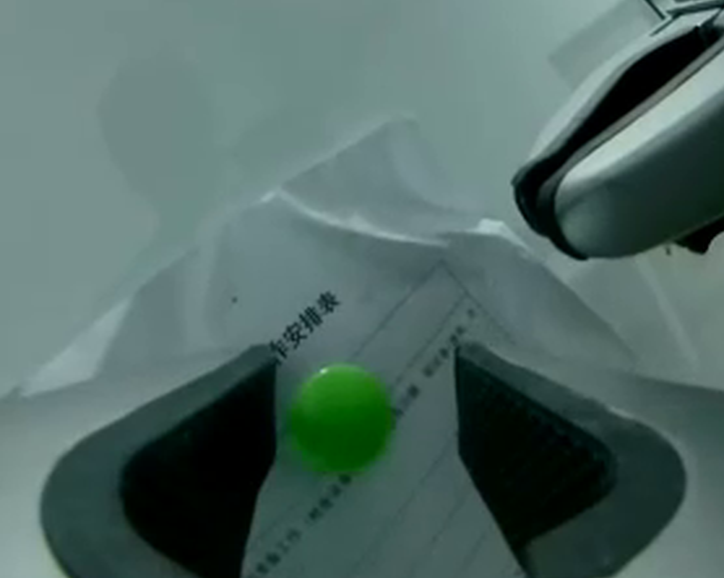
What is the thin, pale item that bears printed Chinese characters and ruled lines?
A sheet of paper.
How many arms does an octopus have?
An octopus has eight arms.
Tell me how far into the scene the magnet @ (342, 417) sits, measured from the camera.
0.121 metres
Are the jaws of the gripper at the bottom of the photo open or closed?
The jaws of the gripper are open.
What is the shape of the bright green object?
The bright green object is round.
